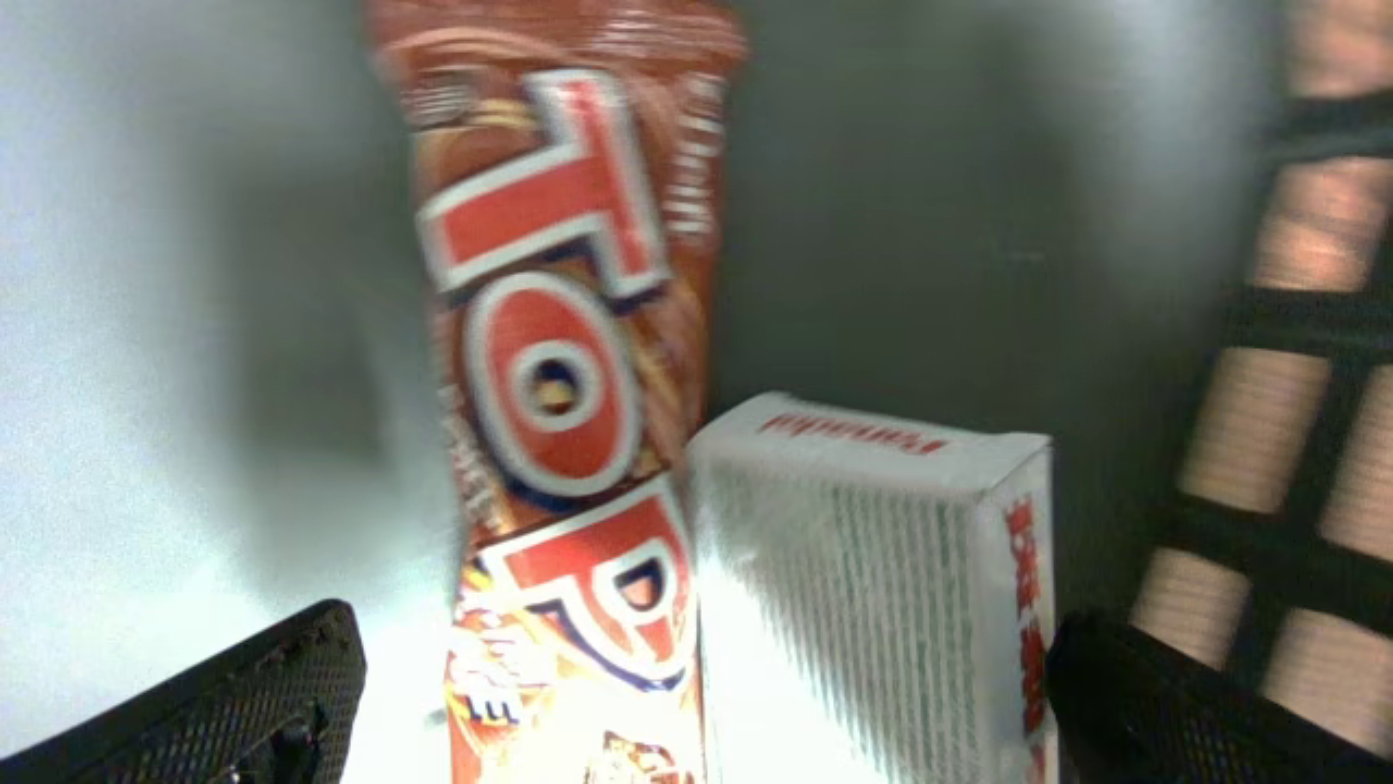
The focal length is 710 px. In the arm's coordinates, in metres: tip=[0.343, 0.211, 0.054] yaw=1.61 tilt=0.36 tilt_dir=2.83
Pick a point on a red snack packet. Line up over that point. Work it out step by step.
Red snack packet: at (562, 90)
Where the gripper would land: (685, 606)
Error right in the picture ≈ -0.017 m
Error up in the picture ≈ 0.075 m
Picture right, in the arm's axes = (cos(yaw), sin(yaw)) = (cos(1.61), sin(1.61)) = (-0.039, 0.999)
Picture up, in the arm's axes = (-sin(yaw), cos(yaw)) = (-0.999, -0.039)
Move = error right × picture right + error up × picture up = -0.017 × (-0.039, 0.999) + 0.075 × (-0.999, -0.039) = (-0.074, -0.020) m
New position = tip + move = (0.343, 0.211) + (-0.074, -0.020) = (0.269, 0.191) m
Distance to move = √((-0.074)² + (-0.020)²) = 0.077 m
Already lined up (within 0.02 m)? 0.077 ≥ 0.02, so no
